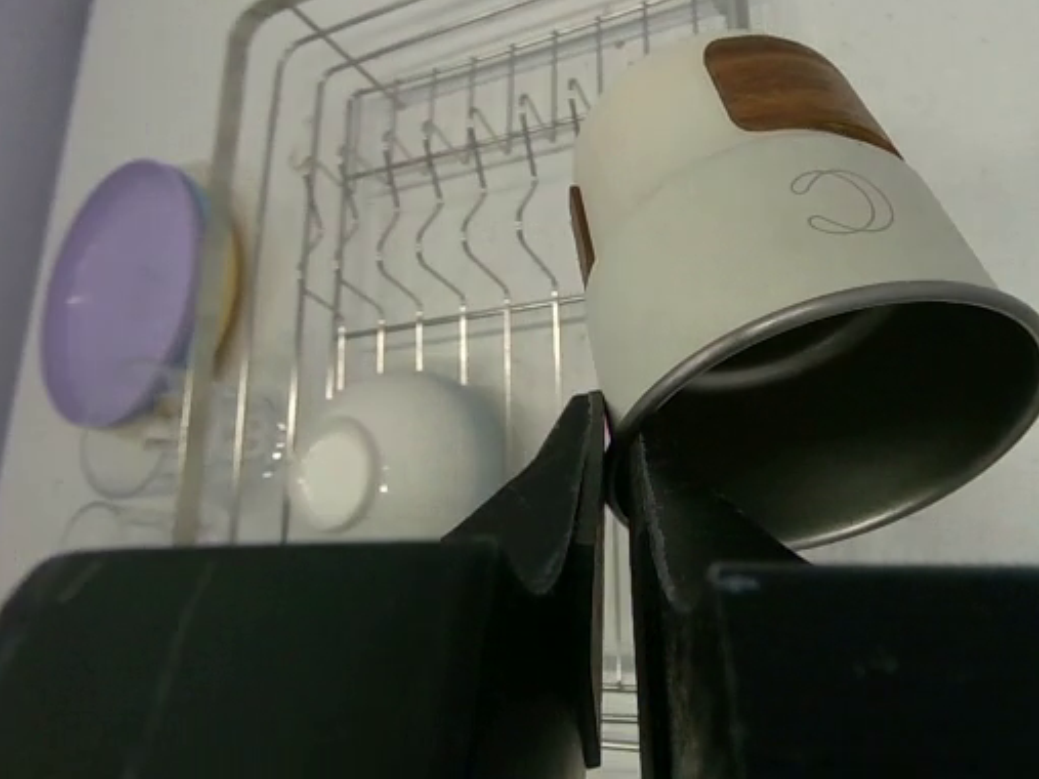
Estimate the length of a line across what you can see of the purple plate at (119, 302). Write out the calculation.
Real size ≈ 19.6 cm
Edges: (105, 425), (135, 163)
Size in the image = √((135 - 105)² + (425 - 163)²) = 264 px
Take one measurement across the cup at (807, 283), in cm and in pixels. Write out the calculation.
Real size ≈ 6.3 cm
Edges: (586, 315), (976, 259)
Size in the image = √((976 - 586)² + (315 - 259)²) = 394 px
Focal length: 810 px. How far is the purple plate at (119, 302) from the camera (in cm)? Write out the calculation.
Distance from the camera = focal length × real size / size in the image = 810 × 19.6 / 264 = 60.1 cm
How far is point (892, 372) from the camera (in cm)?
16.2
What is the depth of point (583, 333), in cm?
45.6
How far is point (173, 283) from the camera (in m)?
0.579
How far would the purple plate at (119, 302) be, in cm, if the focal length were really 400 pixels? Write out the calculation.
Distance from the camera = focal length × real size / size in the image = 400 × 19.6 / 264 = 29.7 cm
